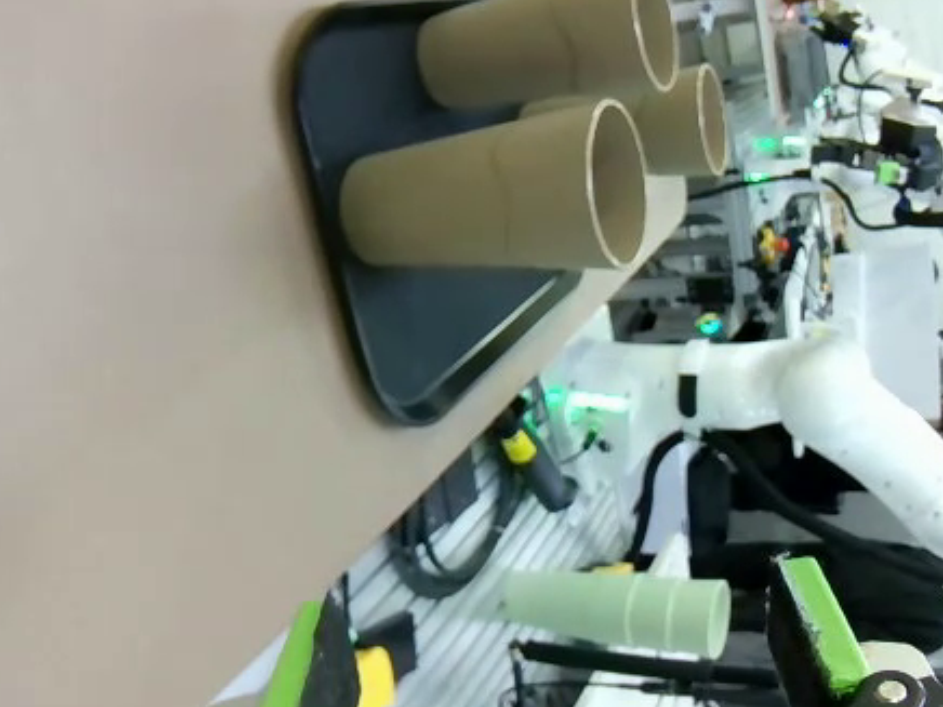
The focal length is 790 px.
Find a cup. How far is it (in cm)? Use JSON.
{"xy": [589, 31], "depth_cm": 44.0}
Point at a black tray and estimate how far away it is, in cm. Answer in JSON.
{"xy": [429, 327], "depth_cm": 51.4}
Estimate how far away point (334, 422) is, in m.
0.431
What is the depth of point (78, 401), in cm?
28.8
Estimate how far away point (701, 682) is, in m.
0.671
